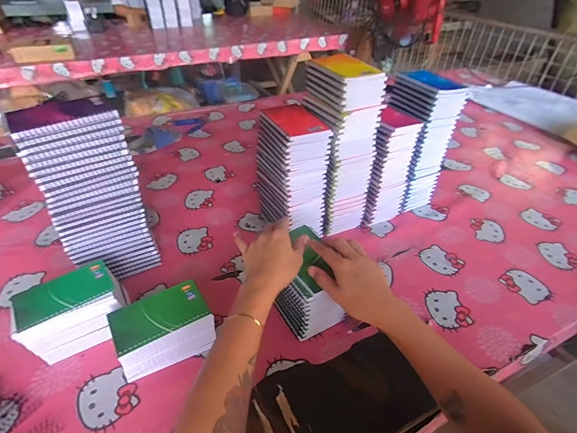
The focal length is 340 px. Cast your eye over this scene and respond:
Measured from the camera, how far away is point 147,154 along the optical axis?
102.8 centimetres

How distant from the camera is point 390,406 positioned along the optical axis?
497 millimetres

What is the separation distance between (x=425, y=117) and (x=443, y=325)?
16.52 inches

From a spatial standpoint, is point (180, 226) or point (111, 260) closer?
point (111, 260)

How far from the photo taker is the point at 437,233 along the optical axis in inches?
31.49

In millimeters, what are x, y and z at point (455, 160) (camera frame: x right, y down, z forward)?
(521, -174, 1076)

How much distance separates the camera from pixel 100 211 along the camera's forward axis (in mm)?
572

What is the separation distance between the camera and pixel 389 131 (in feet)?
2.21

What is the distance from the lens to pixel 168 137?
1094 mm

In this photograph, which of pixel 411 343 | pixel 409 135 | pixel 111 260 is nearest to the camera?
pixel 411 343

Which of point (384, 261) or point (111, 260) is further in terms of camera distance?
point (384, 261)

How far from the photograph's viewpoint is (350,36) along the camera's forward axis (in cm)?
250.7

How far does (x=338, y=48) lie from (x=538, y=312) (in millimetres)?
2368

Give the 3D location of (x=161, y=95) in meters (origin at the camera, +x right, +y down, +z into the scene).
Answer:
(-0.874, -0.834, 2.377)

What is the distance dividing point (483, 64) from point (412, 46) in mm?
601

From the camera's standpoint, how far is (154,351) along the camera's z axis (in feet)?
1.57

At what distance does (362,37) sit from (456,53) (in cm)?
66.7

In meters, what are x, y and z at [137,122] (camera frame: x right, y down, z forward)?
(-0.510, -0.315, 1.162)

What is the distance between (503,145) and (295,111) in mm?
968

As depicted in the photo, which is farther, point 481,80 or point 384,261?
point 481,80

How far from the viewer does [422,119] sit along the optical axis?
2.388 ft

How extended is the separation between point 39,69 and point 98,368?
1.85 meters

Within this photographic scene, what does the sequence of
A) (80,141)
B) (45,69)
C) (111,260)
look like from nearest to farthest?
(80,141) → (111,260) → (45,69)
